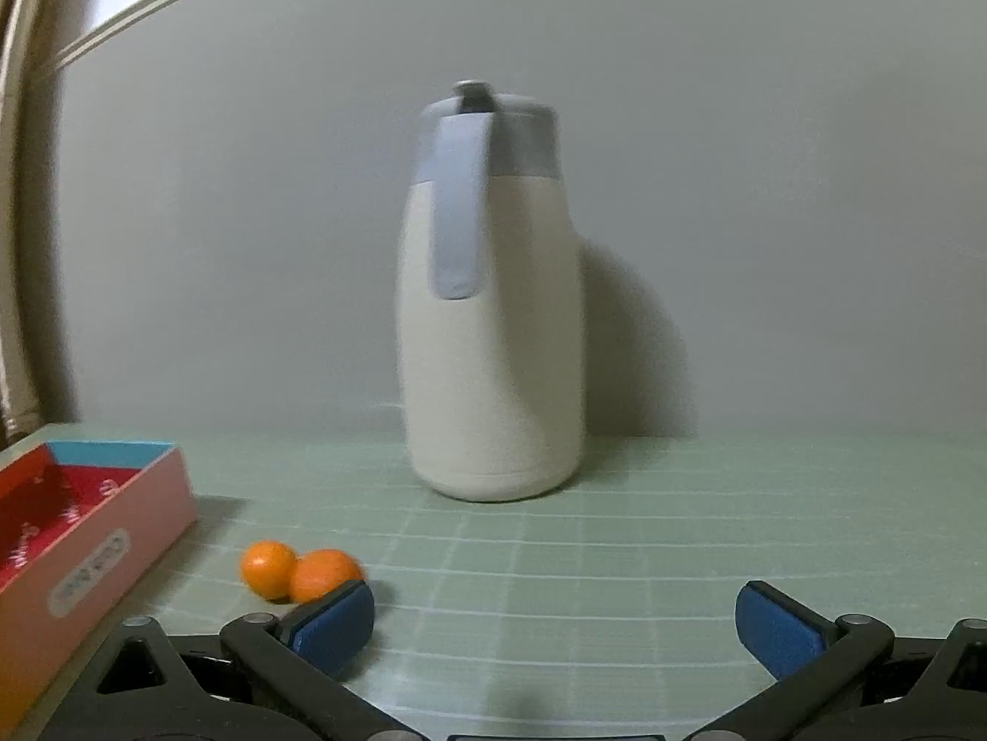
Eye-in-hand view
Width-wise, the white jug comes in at 4.7 inches.
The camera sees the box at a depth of 12.9 inches.
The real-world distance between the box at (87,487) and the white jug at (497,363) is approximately 13.8 inches.
